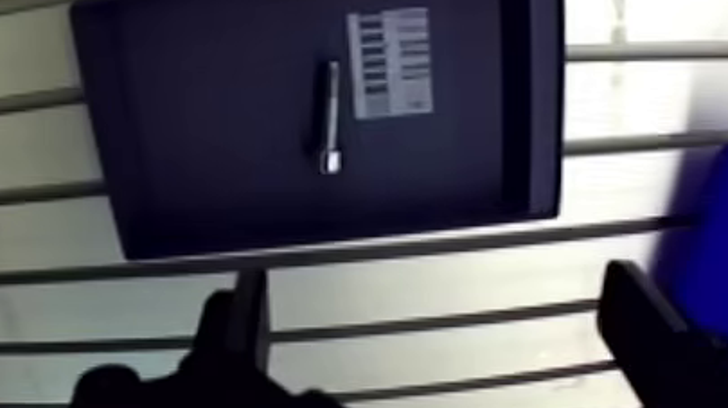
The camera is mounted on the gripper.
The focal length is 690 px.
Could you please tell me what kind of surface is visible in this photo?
A pale surface with dark parallel grooves or bars
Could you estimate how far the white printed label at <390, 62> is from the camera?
approx. 12.1in
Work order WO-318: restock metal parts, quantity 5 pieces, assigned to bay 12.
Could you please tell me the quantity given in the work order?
The quantity given in the work order is 5 pieces.
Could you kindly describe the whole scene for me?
A dark, shallow tray holds a shiny metal rod-like object and a white sheet or label with dark printed marks. It rests on a pale surface crossed by dark lines, with a blue object partly visible at the right. The two dark jaws of a gripper can be seen at the bottom of the view.
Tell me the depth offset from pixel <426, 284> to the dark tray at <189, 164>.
approx. -1.9in
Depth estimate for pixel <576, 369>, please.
approx. 16.2in
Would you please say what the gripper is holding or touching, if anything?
The gripper's jaws are open and it doesn't appear to be holding anything.
